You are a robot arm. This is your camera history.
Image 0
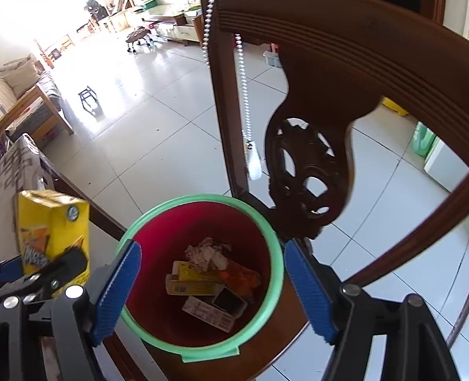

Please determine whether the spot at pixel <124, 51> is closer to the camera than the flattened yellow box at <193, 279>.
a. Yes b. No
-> b
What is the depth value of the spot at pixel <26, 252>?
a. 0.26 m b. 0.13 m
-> b
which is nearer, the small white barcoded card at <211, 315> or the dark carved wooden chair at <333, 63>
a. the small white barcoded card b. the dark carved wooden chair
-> b
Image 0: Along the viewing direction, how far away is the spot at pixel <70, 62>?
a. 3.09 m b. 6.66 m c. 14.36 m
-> a
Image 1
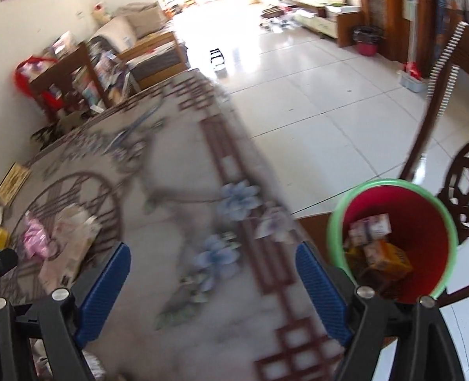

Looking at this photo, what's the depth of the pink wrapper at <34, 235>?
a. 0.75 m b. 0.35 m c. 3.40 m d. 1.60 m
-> b
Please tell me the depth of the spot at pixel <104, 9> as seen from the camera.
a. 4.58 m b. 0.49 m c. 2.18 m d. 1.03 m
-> c
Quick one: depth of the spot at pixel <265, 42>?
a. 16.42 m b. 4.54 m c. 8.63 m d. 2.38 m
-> d
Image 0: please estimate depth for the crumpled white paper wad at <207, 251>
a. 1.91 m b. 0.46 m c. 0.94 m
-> b
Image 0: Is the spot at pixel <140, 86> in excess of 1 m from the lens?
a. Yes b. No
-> a
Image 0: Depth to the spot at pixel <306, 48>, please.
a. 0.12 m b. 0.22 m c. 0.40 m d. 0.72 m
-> b
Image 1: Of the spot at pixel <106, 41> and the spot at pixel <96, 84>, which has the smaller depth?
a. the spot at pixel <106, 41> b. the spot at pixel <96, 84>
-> b
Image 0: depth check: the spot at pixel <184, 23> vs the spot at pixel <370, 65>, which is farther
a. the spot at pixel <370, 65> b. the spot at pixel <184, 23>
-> b
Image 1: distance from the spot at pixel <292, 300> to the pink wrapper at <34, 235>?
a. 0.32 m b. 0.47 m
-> b
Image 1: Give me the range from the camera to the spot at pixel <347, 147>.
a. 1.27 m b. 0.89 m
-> a
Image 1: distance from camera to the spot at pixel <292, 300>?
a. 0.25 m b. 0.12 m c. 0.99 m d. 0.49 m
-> a
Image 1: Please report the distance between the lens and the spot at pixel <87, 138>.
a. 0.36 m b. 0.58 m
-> b
